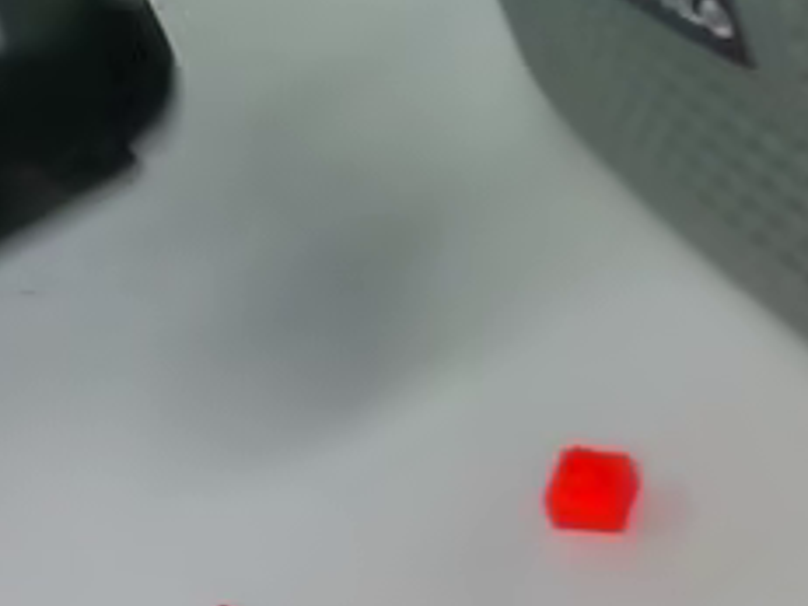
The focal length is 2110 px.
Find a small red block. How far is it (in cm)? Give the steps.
Location: (596, 481)
Edge pixels: (547, 490), (638, 490)
Apparent span = 638 − 547 = 91 px
True span ≈ 1.9 cm
Depth = focal length × true span / apparent span = 2110 × 1.9 / 91 = 44.1 cm
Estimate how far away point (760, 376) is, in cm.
48.0
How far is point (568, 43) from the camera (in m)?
0.53
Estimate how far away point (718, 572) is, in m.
0.44
